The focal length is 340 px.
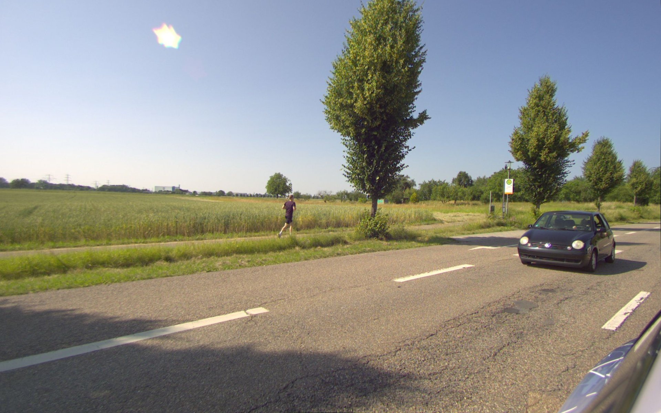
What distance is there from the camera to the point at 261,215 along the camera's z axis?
57.7 feet

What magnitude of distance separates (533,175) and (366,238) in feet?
64.7

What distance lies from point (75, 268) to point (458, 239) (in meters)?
14.3

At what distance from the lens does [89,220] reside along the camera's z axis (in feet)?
42.4

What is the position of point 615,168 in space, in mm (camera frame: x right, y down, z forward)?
(33424, -3737, 39498)

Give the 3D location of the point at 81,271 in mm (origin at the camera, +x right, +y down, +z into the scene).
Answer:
(-5586, 1516, 7791)

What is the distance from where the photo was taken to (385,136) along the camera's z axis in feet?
46.2

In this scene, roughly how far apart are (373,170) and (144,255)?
347 inches

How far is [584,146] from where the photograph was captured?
2491cm

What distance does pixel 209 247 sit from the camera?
1050cm

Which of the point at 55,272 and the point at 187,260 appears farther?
the point at 187,260

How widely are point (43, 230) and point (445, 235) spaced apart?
54.7 feet

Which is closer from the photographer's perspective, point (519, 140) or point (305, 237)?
point (305, 237)

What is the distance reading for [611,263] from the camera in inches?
363

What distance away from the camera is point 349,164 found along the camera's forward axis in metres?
14.9

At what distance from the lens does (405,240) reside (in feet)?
46.9

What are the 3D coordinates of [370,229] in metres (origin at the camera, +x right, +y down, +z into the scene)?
(1.86, 1.07, 14.41)

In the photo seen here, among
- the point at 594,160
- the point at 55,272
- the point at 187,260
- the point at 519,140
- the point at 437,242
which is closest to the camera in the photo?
the point at 55,272

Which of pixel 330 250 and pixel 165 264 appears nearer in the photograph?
pixel 165 264

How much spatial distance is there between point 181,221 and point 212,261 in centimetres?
667

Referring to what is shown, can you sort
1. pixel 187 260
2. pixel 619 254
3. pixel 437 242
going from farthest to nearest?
pixel 437 242, pixel 619 254, pixel 187 260

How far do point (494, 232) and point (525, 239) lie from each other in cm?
1173

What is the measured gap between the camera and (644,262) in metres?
9.78
